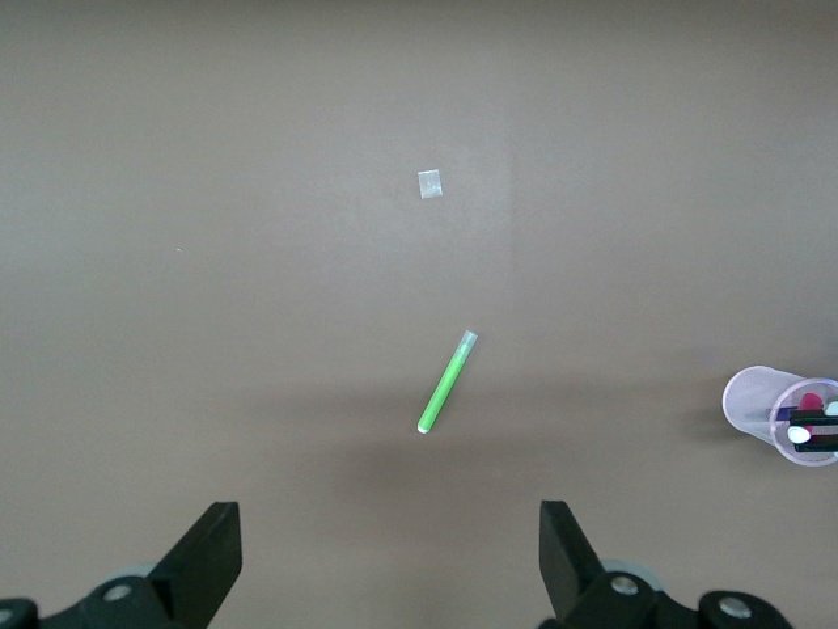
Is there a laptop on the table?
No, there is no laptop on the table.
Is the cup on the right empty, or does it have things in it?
It has things in it
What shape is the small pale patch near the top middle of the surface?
Roughly rectangular
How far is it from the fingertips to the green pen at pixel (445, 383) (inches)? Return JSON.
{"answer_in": 17.0}
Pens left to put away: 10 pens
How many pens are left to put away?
There are 10 pens left to put away.
